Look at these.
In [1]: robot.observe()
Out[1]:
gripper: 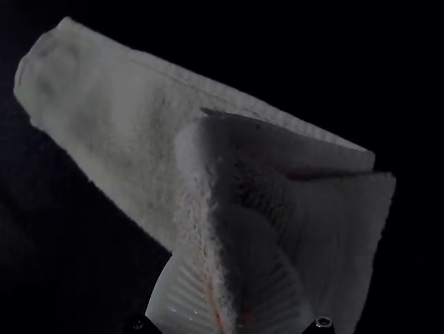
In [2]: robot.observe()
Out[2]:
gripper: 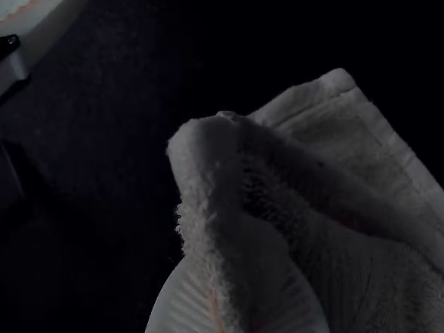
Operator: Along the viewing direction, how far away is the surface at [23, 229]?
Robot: Approx. 0.327 m.
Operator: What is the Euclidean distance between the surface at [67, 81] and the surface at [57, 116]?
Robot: Approx. 0.031 m.
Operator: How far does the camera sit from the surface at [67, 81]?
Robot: Approx. 0.342 m.
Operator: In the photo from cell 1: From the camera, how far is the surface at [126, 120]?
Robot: Approx. 0.260 m.
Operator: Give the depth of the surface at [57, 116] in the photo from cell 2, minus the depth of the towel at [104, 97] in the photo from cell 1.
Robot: 0.061 m.
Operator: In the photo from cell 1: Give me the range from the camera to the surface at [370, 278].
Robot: Approx. 0.176 m.
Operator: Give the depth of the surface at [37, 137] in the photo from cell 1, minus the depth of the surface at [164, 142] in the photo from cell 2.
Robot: 0.055 m.
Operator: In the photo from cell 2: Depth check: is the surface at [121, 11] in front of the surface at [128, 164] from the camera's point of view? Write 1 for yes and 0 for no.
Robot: 0
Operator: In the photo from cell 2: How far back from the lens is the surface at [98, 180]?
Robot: Approx. 0.289 m.
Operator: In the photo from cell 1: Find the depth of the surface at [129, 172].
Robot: Approx. 0.252 m.
